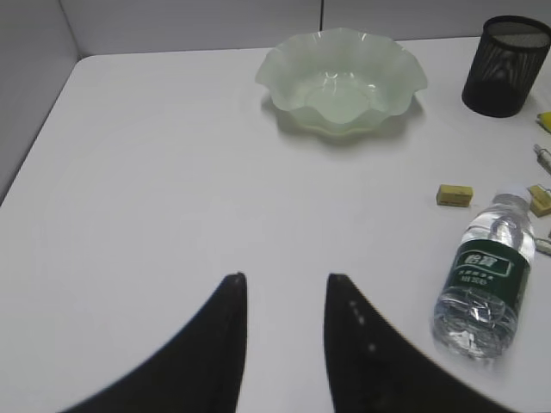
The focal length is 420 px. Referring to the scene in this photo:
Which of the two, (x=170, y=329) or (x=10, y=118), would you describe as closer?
(x=170, y=329)

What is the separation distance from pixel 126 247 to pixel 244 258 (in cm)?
12.2

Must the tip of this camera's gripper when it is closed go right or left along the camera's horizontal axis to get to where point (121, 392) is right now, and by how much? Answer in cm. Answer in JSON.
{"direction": "left", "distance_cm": 2.6}

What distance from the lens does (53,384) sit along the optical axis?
34.4cm

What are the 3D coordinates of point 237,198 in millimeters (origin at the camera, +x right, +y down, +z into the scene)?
(-44, 8, 477)

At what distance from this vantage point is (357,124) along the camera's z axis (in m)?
0.515

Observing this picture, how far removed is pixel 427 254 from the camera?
16.57 inches

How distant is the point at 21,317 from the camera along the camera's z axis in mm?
385

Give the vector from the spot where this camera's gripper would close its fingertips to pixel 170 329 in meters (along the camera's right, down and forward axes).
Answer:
(-0.095, 0.086, 0.254)

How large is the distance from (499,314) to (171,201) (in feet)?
1.096

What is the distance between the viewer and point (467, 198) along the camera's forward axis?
0.451 meters

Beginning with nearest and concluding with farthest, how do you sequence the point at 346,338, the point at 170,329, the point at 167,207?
the point at 346,338
the point at 170,329
the point at 167,207

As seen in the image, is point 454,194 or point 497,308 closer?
point 497,308

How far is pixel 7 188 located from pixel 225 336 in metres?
0.519

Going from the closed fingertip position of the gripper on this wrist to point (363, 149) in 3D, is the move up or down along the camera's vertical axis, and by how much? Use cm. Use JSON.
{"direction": "up", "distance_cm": 8.7}

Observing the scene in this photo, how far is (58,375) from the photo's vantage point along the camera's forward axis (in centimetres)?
34.8

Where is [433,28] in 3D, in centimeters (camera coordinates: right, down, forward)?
(25.6, -26.4, 69.5)

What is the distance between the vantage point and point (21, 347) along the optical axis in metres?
0.365

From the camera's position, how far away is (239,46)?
0.700m

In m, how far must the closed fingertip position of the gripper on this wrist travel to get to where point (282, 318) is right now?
0.269

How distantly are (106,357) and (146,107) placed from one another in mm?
353

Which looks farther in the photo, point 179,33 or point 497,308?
point 179,33

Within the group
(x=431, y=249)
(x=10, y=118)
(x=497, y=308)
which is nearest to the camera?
(x=497, y=308)

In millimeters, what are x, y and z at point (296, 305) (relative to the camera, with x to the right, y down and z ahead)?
(19, 105, 386)

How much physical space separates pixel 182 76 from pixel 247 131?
17.2 centimetres

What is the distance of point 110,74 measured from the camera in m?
0.660

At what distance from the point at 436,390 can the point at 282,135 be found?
0.495 metres
